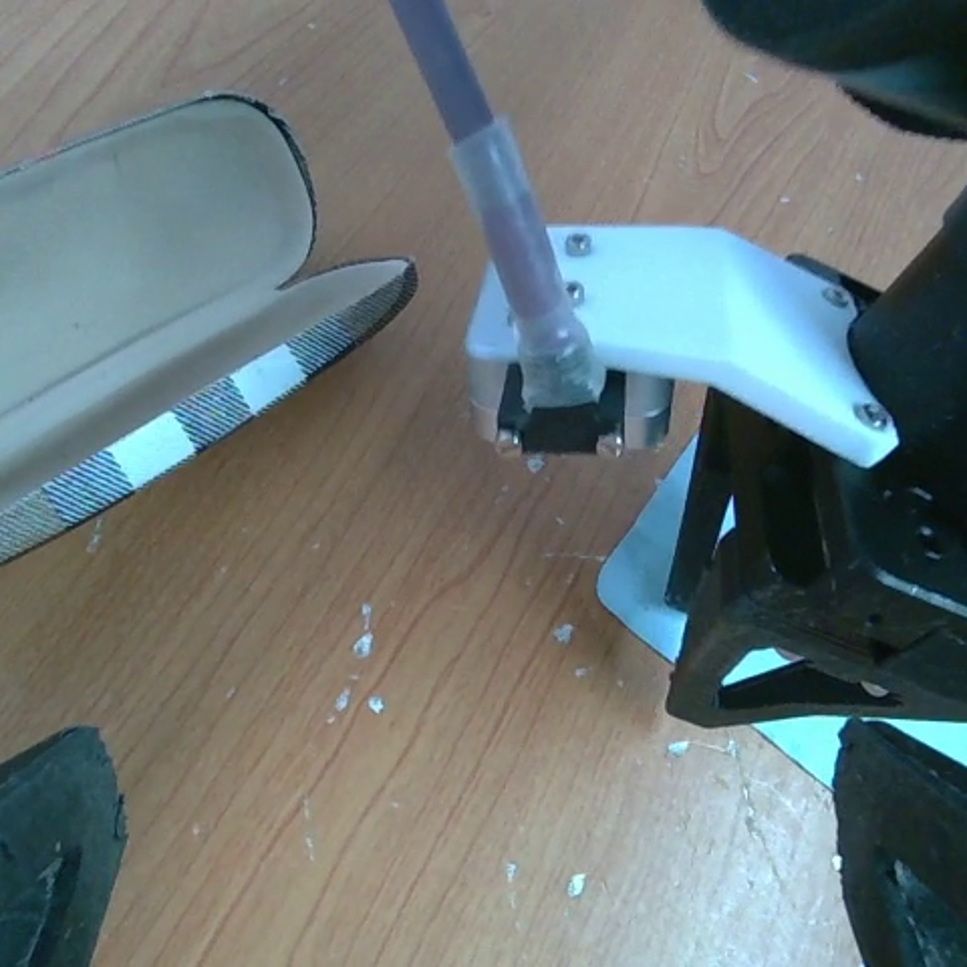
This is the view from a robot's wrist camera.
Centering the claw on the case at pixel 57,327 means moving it 4.6 inches to the left and 0.8 inches up.
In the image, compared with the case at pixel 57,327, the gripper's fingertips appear lower.
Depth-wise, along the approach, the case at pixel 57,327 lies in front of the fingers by 5.8 inches.
